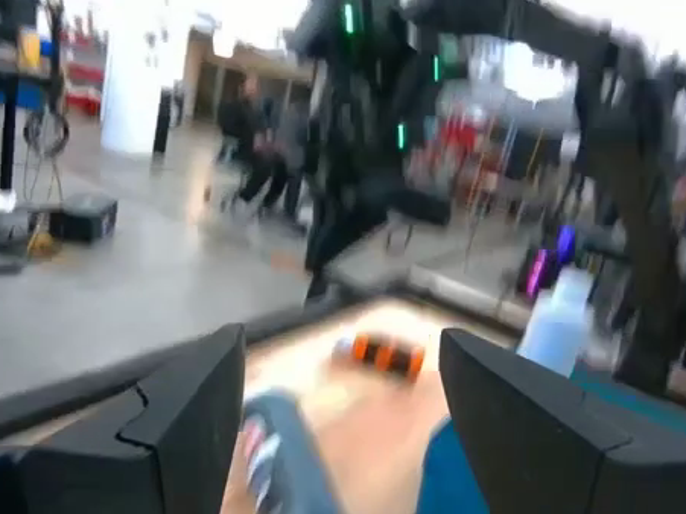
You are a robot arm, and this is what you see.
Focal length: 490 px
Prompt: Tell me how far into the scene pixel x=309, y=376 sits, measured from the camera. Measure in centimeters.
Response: approximately 50.5 cm

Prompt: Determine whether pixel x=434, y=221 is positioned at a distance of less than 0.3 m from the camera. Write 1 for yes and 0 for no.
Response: 0

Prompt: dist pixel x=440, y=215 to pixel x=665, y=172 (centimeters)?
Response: approximately 35.1 cm

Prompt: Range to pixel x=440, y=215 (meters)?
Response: approximately 0.358 m

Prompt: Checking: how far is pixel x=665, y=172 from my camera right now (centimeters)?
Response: approximately 56.3 cm

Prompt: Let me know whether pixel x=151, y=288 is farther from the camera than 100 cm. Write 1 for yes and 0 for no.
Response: 1

